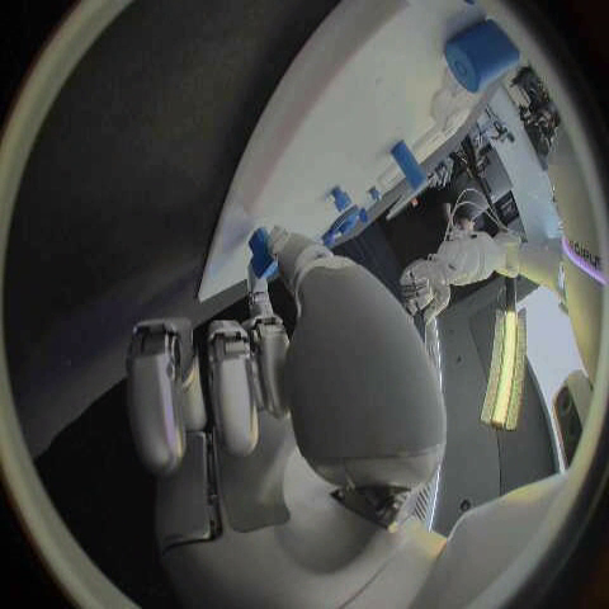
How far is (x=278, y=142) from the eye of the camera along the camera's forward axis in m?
0.06

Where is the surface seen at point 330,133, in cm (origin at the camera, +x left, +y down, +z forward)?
(-1.5, -6.5, 6.5)

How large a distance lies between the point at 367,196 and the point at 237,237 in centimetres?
24.5

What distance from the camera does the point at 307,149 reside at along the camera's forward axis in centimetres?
6.7

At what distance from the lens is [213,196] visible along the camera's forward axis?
0.08 m

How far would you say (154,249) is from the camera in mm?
74

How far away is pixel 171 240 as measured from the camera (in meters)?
0.08

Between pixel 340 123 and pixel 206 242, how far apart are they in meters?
0.10

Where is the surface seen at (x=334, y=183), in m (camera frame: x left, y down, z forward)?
(-0.026, -0.074, 0.116)

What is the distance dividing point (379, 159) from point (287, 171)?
0.353ft

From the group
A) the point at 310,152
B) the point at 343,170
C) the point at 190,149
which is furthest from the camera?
the point at 343,170

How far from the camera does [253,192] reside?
0.08 metres

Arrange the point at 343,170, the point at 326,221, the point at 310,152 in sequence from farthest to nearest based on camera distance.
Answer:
the point at 326,221 → the point at 343,170 → the point at 310,152

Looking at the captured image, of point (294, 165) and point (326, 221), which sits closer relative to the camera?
point (294, 165)

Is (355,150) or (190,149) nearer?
(190,149)

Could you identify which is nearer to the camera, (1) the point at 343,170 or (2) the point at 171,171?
(2) the point at 171,171

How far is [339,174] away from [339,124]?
0.05 metres

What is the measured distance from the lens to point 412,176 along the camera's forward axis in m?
0.11

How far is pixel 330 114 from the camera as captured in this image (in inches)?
2.13

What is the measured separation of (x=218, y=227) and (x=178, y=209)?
0.03 meters

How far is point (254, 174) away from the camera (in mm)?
72

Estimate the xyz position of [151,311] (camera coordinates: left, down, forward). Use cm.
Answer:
(12.6, 0.5, 11.3)
